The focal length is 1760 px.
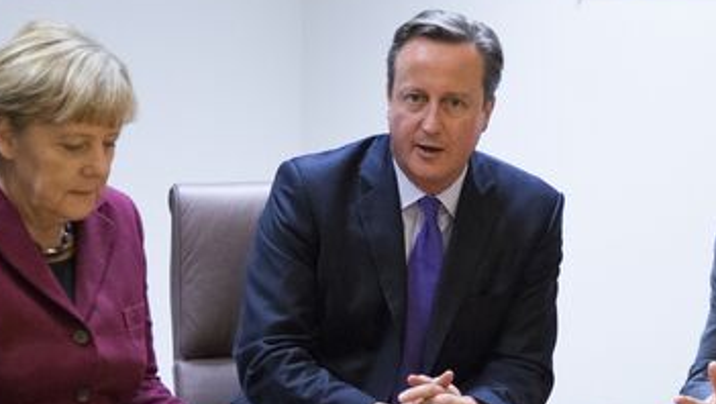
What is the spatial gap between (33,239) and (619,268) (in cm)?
249

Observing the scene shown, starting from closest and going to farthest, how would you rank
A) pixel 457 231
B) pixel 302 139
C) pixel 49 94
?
pixel 49 94 < pixel 457 231 < pixel 302 139

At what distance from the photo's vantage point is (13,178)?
3.00 meters

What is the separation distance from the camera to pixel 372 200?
353cm

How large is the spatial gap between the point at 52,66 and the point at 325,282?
2.70 feet

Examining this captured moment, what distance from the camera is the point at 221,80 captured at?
18.9ft

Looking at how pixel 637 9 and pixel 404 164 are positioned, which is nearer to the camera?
pixel 404 164

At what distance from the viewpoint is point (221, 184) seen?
4025 mm

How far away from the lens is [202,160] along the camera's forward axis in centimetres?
572

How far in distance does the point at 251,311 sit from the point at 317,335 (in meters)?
0.15

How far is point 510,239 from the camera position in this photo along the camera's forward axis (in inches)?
138

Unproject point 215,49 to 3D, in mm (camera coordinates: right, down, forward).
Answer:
(-465, -495, 5738)

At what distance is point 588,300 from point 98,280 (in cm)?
242

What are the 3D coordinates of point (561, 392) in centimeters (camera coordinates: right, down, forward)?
(62, 58, 531)

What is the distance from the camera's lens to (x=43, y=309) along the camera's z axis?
9.70 ft

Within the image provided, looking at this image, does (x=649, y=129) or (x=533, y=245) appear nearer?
(x=533, y=245)

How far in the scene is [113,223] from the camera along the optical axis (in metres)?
3.21

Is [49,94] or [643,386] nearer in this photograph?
[49,94]

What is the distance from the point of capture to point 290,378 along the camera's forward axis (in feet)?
11.1

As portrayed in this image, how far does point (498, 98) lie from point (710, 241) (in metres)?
0.90

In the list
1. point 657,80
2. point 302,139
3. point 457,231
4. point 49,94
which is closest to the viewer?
point 49,94

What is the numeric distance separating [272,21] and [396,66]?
2416mm

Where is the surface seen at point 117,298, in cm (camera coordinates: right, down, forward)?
(-42, 17, 311)
